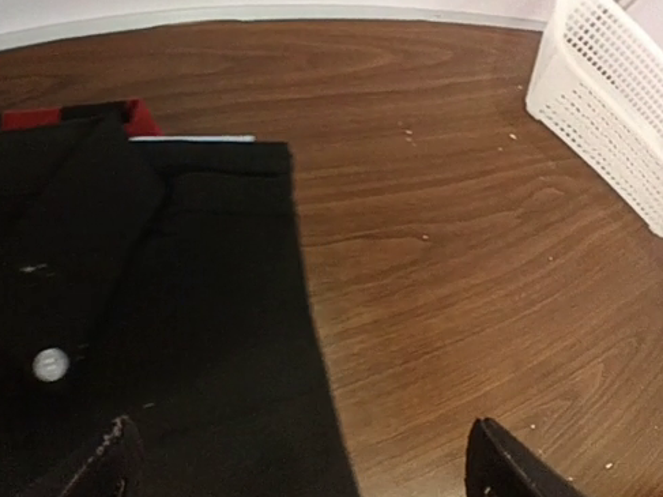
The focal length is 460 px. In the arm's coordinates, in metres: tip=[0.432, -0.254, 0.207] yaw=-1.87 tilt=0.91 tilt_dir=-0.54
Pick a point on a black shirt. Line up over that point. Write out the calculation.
Black shirt: at (140, 260)
Going straight down, the gripper lands at: (246, 434)
Gap right in the image ≈ -0.044 m
Gap up in the image ≈ 0.061 m
Image right, in the arm's axes = (cos(yaw), sin(yaw)) = (cos(-1.87), sin(-1.87)) = (-0.295, -0.956)
Image up, in the arm's axes = (-sin(yaw), cos(yaw)) = (0.956, -0.295)
Move = gap right · image right + gap up · image up = -0.044 · (-0.295, -0.956) + 0.061 · (0.956, -0.295) = (0.071, 0.024) m
Target = tip + move = (0.432, -0.254) + (0.071, 0.024) = (0.503, -0.230) m
Distance to move = √(0.071² + 0.024²) = 0.075 m
Lined up to begin with (within 0.02 m)? 0.075 ≥ 0.02, so no
